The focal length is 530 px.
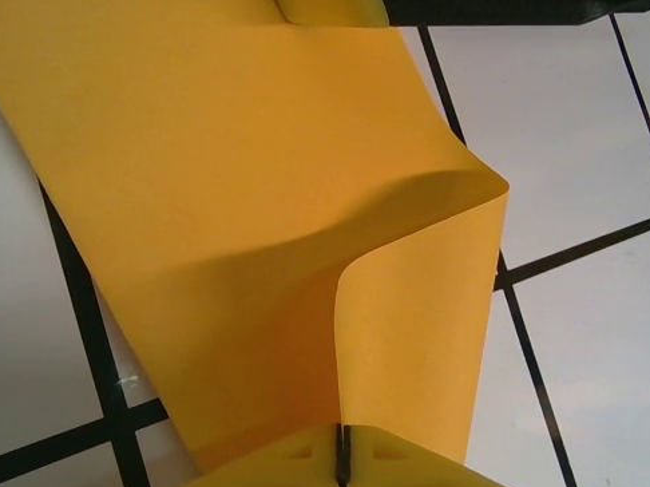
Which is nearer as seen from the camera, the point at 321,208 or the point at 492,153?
the point at 321,208

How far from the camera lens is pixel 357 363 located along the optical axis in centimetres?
10.8

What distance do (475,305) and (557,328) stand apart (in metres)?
0.038

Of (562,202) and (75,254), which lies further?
(562,202)

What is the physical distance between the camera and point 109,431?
88 mm

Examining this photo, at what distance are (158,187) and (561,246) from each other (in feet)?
0.378

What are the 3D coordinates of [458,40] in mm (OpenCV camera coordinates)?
(38, -58, 153)

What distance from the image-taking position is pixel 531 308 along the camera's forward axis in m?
0.143

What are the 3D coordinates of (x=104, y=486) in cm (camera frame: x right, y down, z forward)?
(-3.6, 4.0, 8.6)

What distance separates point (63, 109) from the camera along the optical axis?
0.095 m

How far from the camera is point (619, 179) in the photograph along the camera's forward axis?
177mm

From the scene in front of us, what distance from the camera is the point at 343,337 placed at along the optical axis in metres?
0.108

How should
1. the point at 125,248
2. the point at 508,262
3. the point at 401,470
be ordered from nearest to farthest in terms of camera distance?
the point at 401,470 < the point at 125,248 < the point at 508,262

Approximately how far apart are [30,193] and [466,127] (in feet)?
0.353

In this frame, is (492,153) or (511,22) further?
(492,153)

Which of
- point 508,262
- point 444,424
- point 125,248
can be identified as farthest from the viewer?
point 508,262

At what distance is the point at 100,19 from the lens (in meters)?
0.101

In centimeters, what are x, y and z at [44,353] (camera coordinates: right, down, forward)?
(-4.6, 1.8, 8.6)

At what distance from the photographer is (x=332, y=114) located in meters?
0.123

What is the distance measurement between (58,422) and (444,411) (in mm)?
76

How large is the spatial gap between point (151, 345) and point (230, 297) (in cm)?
1.7

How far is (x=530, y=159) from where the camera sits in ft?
0.513
